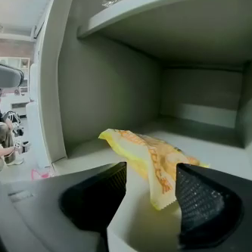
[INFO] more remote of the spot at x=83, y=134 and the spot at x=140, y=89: the spot at x=140, y=89
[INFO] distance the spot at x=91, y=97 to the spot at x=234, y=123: 43.5 centimeters
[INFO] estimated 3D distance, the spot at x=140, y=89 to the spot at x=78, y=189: 30.9 centimeters
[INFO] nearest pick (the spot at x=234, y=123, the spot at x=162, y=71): the spot at x=234, y=123
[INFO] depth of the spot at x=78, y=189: 5.3 centimeters
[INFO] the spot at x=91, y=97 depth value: 21.6 centimeters
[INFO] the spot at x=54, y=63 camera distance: 12.8 centimeters
